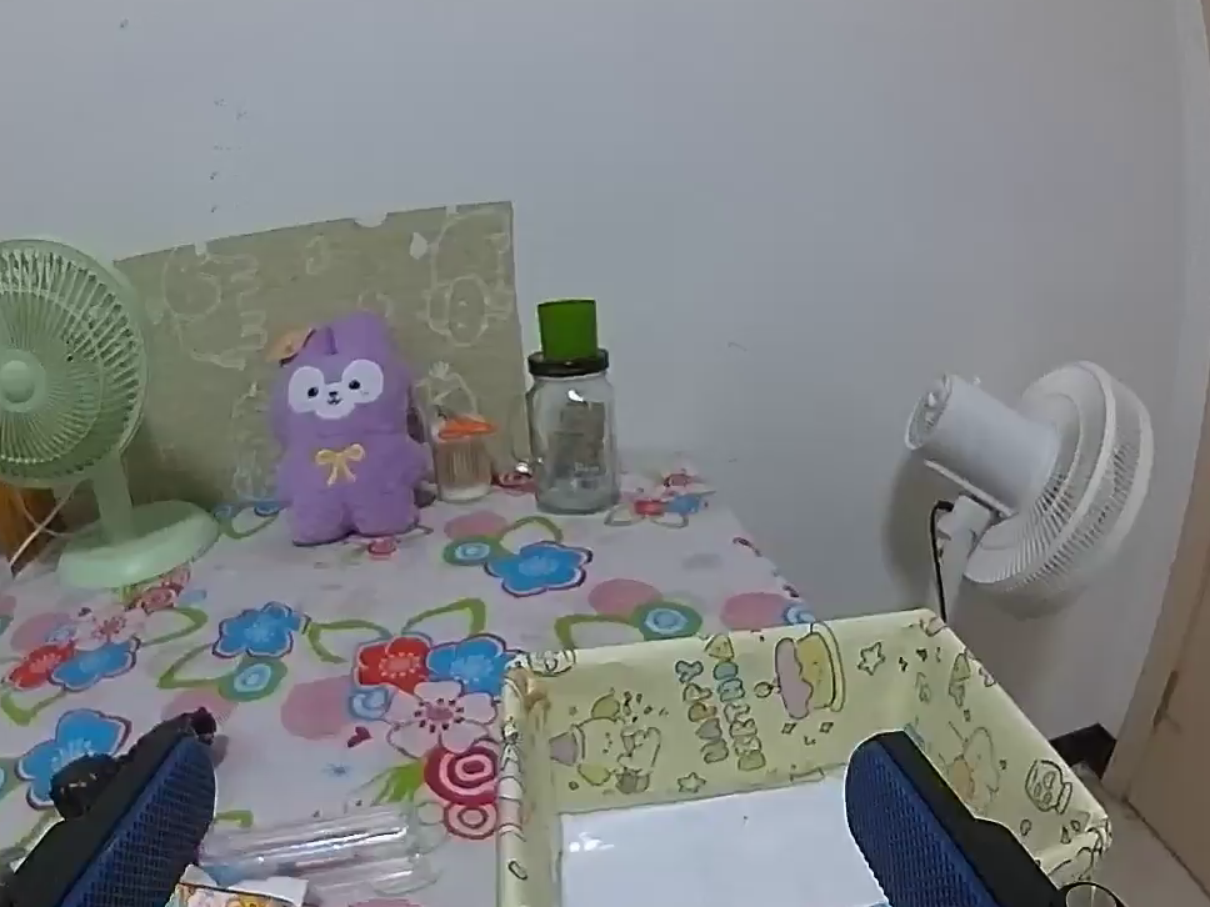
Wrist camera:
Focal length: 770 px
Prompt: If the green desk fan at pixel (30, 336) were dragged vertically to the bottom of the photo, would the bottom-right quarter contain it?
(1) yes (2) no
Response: 2

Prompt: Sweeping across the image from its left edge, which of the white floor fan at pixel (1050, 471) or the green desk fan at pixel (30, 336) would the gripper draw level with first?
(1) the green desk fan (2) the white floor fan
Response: 1

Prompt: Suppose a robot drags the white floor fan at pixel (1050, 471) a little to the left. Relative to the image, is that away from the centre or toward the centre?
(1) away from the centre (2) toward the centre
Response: 2

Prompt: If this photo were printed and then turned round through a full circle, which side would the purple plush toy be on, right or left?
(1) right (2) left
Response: 2

